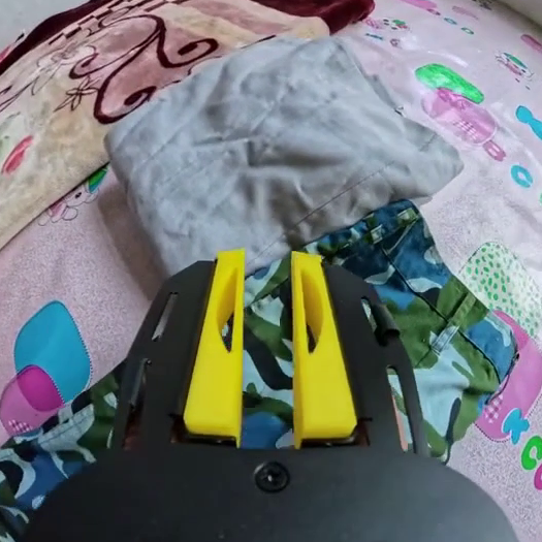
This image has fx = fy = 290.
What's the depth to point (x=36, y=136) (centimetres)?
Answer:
49.4 cm
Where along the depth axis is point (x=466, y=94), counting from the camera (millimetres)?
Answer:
486 mm
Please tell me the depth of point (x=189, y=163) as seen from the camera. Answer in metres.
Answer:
0.343 m
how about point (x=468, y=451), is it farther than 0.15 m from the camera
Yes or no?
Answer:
yes
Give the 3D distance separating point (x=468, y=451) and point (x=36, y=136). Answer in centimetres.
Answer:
98.3 cm
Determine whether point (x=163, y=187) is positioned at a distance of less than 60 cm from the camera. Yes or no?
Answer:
yes
